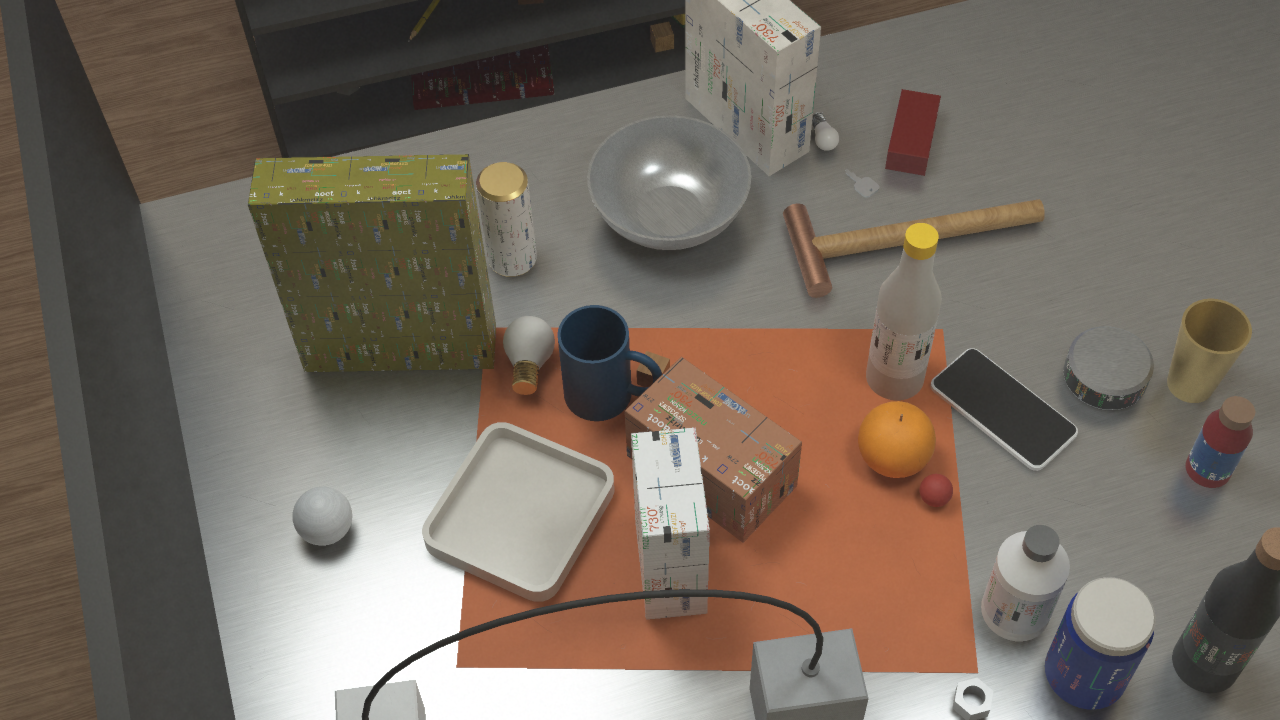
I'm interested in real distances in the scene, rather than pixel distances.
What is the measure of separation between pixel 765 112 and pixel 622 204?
0.187 meters

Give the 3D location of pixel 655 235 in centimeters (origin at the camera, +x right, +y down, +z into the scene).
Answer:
(1.7, -13.6, 180.3)

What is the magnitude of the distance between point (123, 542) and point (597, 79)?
1.763 m

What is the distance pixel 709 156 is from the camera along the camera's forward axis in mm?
1833

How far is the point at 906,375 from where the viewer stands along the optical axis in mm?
1642

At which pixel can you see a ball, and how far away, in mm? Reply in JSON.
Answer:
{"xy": [936, 490], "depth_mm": 1585}

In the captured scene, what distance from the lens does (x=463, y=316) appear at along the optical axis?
5.363 ft

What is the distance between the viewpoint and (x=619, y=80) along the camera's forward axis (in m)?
2.807

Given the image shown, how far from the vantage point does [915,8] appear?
3123mm

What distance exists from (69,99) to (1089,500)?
1.043 m

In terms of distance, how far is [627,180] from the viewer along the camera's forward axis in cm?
183.6

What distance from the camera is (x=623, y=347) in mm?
1596

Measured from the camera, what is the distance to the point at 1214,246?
5.854ft

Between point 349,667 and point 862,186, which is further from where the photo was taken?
point 862,186

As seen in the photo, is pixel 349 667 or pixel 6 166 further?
pixel 6 166

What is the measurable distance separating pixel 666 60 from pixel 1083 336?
51.88 inches

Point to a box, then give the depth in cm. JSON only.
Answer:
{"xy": [670, 519], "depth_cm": 142.0}

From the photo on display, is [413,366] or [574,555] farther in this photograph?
[413,366]

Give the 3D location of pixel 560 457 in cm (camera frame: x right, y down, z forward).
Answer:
(-7.9, 9.7, 164.0)
